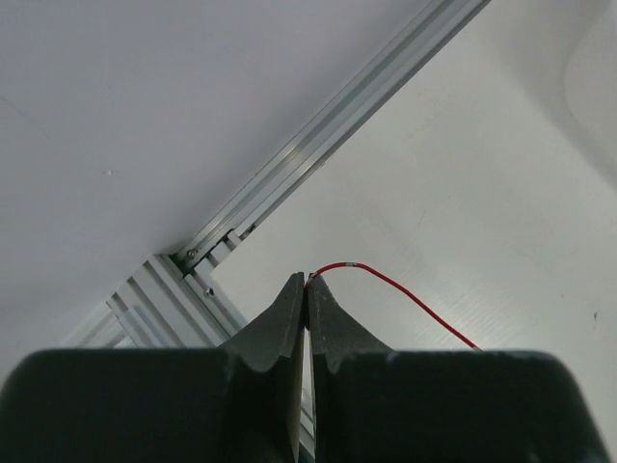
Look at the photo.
The depth of the spot at <165, 129> is 29.8 centimeters.
The spot at <279, 150> has a depth from the camera of 45.3 centimeters.
The camera sees the spot at <265, 34> at a depth of 28.9 centimeters.
